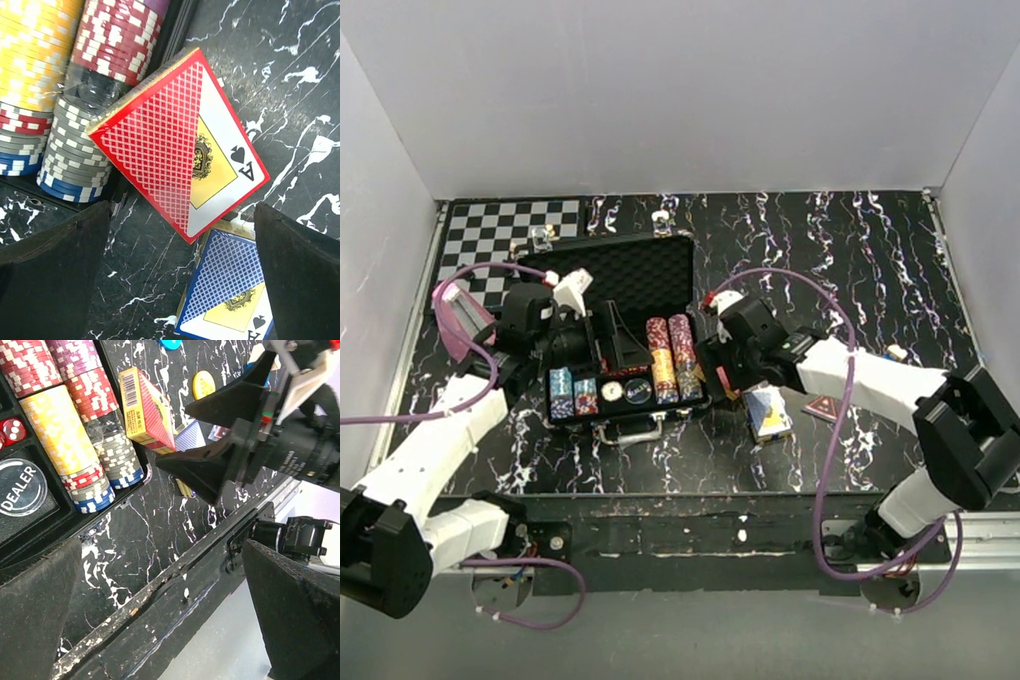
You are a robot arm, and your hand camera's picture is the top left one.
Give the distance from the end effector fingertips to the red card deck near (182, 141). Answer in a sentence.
Right now, the red card deck near (182, 141) is 1.4in from the gripper tips.

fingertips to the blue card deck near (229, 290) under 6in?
Yes

